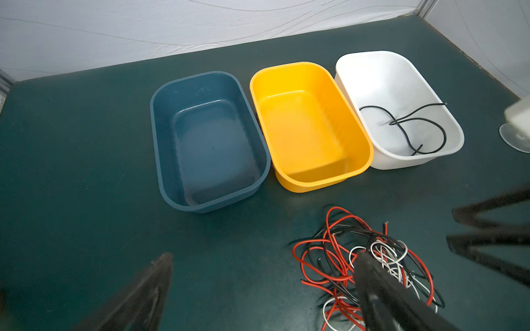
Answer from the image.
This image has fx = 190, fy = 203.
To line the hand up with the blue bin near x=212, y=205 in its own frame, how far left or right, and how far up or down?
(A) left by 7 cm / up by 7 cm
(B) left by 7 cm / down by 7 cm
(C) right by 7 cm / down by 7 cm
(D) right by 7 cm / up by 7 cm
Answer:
(B)
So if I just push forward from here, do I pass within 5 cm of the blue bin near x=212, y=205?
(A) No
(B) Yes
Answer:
(A)
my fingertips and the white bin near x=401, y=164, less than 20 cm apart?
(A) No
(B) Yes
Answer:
(A)
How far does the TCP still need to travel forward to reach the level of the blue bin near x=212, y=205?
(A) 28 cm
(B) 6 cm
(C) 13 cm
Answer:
(C)
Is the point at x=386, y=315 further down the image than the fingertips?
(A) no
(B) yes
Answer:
(B)
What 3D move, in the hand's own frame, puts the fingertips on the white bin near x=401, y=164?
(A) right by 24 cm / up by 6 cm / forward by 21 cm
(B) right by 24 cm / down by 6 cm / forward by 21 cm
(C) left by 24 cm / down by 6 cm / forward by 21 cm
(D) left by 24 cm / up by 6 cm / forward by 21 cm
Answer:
(B)
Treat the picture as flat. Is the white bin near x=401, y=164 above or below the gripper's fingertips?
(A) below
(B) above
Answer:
(B)
